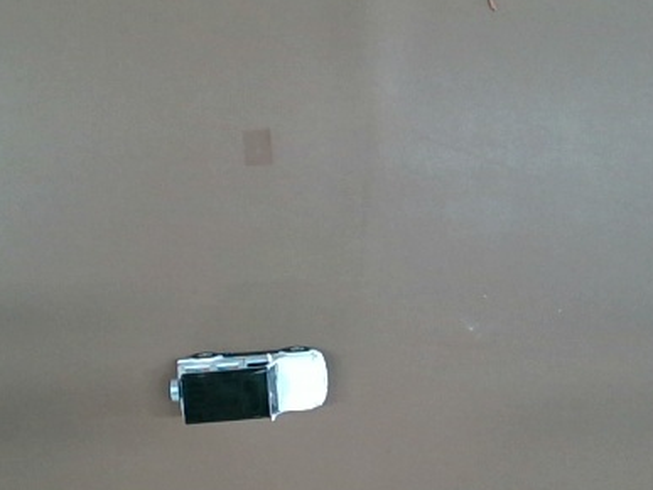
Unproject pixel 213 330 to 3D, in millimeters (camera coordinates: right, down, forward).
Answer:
(-100, 75, 566)

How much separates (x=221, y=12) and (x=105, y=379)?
327mm

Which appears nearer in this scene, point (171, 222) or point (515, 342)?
point (171, 222)

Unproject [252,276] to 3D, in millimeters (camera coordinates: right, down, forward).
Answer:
(-65, 28, 567)

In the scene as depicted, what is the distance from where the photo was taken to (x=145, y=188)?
55.2 centimetres

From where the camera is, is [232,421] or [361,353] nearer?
[232,421]

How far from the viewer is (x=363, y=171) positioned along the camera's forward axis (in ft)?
1.878

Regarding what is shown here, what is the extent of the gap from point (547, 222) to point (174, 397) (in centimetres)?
36.4

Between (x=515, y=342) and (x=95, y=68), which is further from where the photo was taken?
(x=515, y=342)

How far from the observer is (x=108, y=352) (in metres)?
0.556

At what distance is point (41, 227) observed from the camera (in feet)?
1.783

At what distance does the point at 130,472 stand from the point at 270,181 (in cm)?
28.7

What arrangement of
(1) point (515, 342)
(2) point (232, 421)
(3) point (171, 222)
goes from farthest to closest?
(1) point (515, 342)
(3) point (171, 222)
(2) point (232, 421)

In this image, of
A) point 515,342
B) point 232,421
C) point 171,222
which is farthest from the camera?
point 515,342

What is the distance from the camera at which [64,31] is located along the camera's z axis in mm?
537

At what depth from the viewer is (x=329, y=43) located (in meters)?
0.563

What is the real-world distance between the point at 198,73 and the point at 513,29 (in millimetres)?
270

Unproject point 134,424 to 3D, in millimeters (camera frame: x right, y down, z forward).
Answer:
(-171, 160, 562)

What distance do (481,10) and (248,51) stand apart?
0.200m

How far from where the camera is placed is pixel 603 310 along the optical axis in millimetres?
605

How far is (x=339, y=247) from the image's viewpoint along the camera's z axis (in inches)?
22.61

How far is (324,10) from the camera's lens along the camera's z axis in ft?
1.841

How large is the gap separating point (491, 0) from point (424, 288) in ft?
0.817
